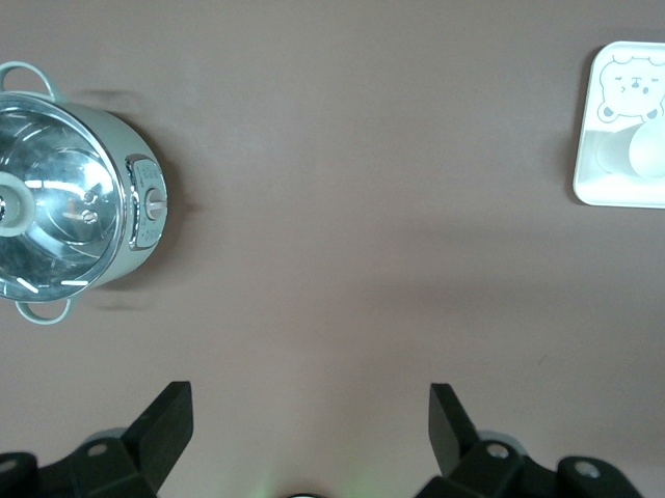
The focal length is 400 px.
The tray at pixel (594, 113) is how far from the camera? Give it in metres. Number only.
0.564

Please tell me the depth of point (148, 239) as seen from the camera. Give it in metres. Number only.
0.521

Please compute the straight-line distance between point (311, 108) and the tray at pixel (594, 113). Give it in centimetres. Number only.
40.1

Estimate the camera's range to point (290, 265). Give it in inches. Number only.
24.1

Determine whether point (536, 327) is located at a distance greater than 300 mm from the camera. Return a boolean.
True

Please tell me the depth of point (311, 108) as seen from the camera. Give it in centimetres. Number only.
57.0

